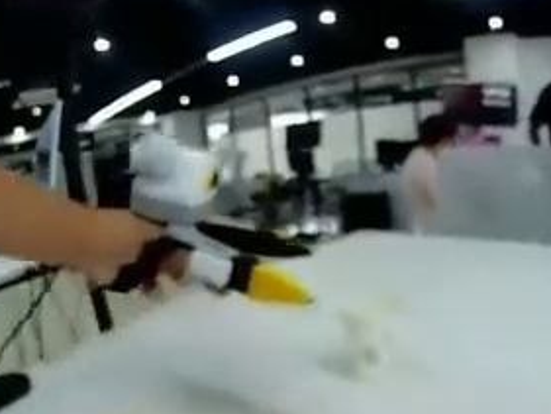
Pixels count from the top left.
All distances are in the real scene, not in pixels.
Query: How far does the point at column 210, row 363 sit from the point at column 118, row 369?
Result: 0.134 metres.
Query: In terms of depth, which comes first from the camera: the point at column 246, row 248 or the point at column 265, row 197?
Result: The point at column 246, row 248.
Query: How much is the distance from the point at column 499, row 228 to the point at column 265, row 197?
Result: 5.015 metres.
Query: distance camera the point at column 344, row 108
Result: 5.790 metres.
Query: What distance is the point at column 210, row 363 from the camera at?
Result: 0.494 metres.
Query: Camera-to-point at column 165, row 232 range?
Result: 0.341 metres.
